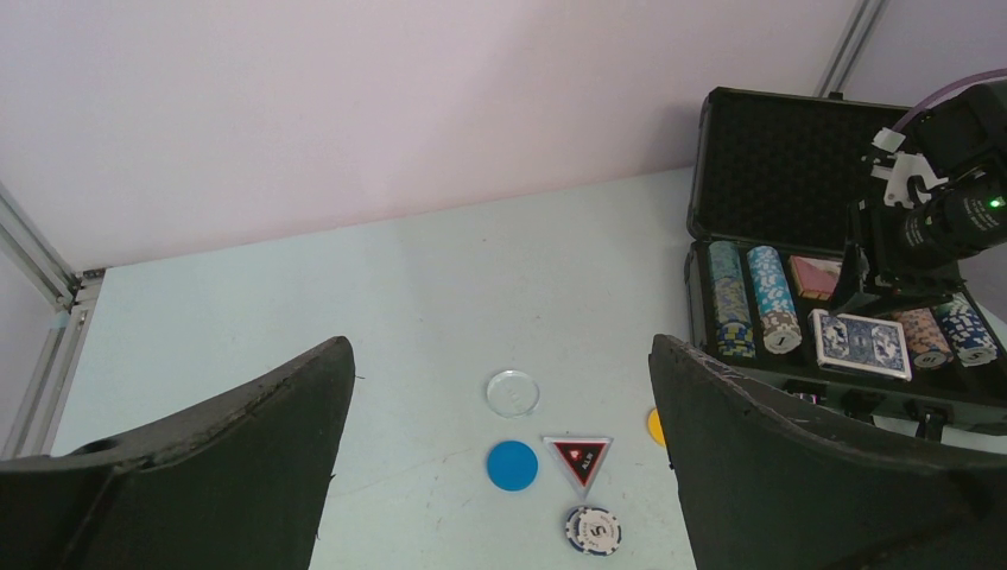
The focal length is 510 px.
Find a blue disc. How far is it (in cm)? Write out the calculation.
Position in the image: (512, 462)
Edge pixels: (487, 466), (537, 466)
Apparent size = 537 - 487 = 50 px
Actual size ≈ 4.9 cm
Distance from the camera = focal length * actual size / apparent size = 510 * 4.9 / 50 = 50.0 cm
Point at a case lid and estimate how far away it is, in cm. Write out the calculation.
Position in the image: (785, 143)
Edge pixels: (787, 245), (804, 98)
Apparent size = sqrt((804 - 787)^2 + (245 - 98)^2) = 148 px
Actual size ≈ 19.6 cm
Distance from the camera = focal length * actual size / apparent size = 510 * 19.6 / 148 = 67.5 cm
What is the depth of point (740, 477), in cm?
9.2
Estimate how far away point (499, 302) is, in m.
0.65
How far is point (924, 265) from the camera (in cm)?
45.8
